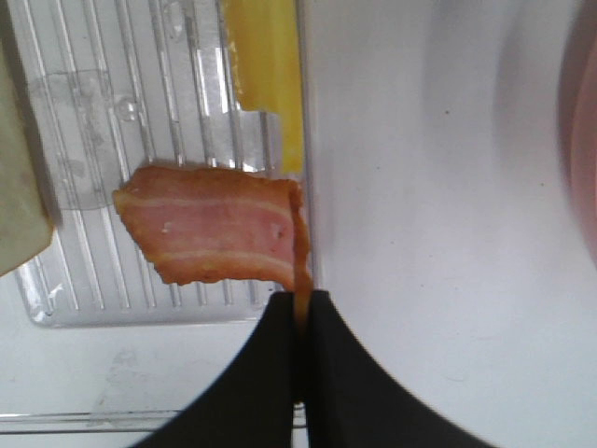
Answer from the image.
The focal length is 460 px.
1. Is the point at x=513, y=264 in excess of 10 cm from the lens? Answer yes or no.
Yes
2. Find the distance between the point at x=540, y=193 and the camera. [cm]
It's 18.0 cm away.
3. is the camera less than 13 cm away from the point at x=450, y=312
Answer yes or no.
No
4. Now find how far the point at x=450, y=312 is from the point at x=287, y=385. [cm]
About 14.2 cm, straight-line.
